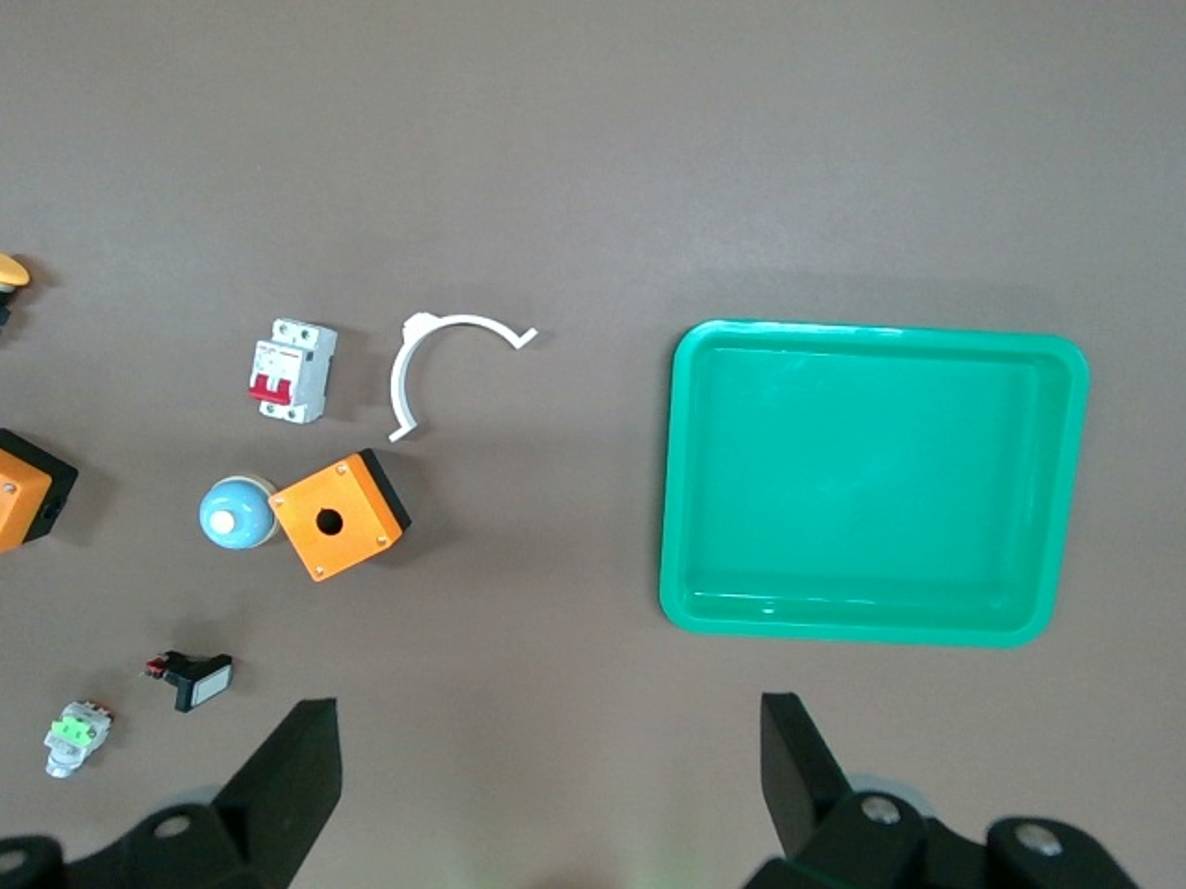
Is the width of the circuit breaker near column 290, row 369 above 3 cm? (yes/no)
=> yes
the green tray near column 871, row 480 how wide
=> About 32.6 cm, judging by the image.
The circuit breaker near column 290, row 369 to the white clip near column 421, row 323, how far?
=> About 10.8 cm, straight-line.
